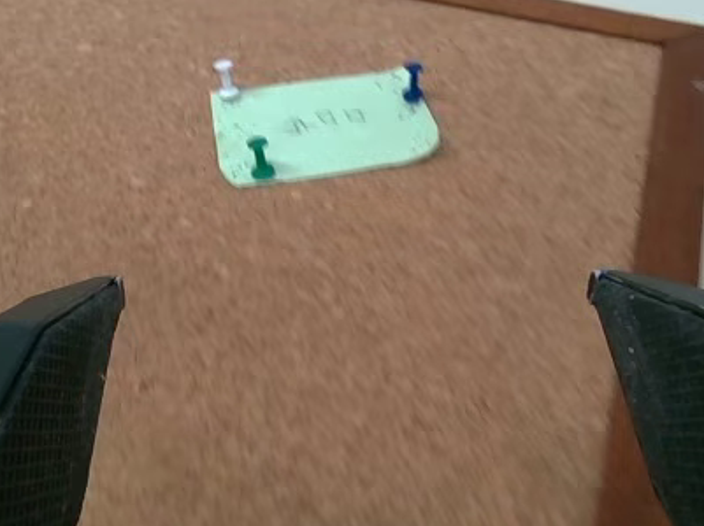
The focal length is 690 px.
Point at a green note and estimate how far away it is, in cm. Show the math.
Position in the image: (327, 128)
Edge pixels: (216, 142), (430, 114)
Apparent span = sqrt((430 - 216)^2 + (142 - 114)^2) = 216 px
Real span: about 7.5 cm
Depth = focal length * real span / apparent span = 690 * 7.5 / 216 = 24.0 cm
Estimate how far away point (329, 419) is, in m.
0.169
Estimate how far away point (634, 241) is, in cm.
20.3
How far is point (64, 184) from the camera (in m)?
0.225
